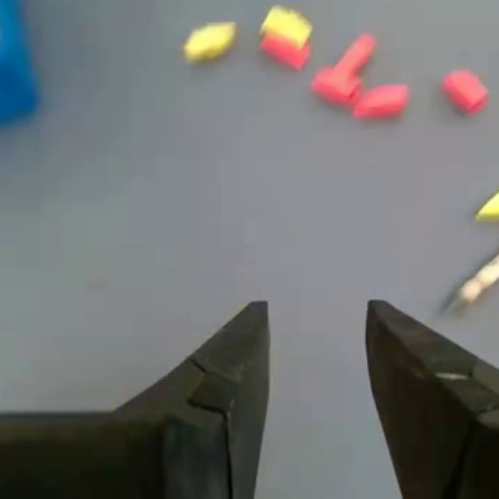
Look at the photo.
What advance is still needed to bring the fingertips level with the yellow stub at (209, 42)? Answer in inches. 6.5
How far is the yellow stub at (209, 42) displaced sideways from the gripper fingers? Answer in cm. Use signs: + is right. -4.7
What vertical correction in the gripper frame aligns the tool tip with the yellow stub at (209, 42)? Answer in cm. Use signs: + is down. -7.4
